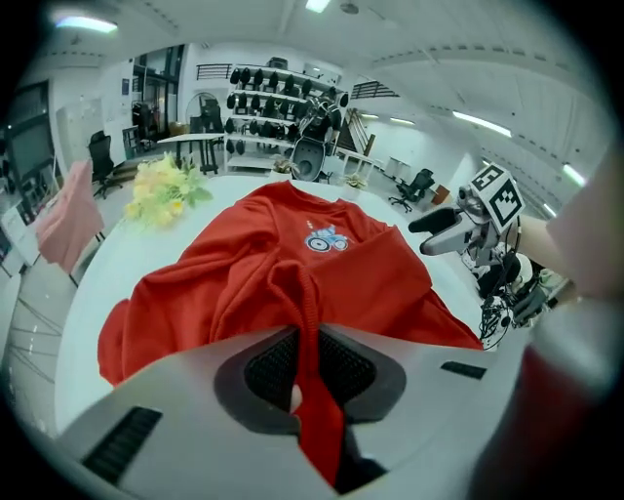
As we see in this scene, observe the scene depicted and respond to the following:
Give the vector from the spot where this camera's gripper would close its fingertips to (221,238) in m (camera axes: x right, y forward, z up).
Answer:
(-0.111, 0.049, 0.067)

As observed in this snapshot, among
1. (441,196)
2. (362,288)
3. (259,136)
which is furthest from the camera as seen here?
(441,196)

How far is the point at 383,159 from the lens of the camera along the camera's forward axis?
5108 mm

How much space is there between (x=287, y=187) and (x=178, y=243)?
0.745ft

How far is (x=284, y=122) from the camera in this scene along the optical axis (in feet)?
6.70

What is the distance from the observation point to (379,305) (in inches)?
6.52

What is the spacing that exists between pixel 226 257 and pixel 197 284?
0.04m

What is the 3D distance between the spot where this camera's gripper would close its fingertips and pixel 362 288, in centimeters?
8.9

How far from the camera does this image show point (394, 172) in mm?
4796

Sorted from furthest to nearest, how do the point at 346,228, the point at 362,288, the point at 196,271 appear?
the point at 346,228 > the point at 362,288 > the point at 196,271

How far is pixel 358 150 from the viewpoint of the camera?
542.6 cm

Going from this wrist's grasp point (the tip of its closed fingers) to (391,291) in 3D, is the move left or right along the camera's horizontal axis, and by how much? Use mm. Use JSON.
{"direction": "right", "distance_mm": 103}

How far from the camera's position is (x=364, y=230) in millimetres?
286

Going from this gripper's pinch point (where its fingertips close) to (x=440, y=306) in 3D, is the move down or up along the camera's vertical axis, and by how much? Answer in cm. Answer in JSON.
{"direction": "down", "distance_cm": 3.6}

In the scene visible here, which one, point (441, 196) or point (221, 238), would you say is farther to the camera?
point (441, 196)

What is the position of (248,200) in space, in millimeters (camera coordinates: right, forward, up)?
(-108, 244, 88)

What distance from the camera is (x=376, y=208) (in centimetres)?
46.4

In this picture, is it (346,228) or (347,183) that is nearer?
(346,228)

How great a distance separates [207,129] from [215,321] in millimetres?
3962

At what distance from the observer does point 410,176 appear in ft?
14.07

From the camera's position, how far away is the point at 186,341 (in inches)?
3.99

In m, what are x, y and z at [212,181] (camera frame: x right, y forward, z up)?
(-0.258, 0.329, 0.184)

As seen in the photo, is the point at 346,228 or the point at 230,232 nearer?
the point at 230,232

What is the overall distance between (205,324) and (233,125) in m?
2.94

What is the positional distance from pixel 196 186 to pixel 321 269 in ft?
0.86

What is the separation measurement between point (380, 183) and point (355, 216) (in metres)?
5.08

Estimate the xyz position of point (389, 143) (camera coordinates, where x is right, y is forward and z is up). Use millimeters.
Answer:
(3262, 4729, 4339)
